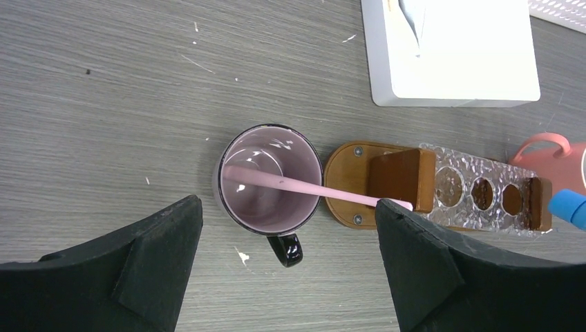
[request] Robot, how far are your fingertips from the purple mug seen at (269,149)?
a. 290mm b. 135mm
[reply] b. 135mm
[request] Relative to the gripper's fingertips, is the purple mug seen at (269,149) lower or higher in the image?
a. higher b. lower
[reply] a. higher
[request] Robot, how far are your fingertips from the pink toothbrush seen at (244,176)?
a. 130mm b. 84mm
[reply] a. 130mm
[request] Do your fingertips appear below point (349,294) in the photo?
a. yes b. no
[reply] b. no
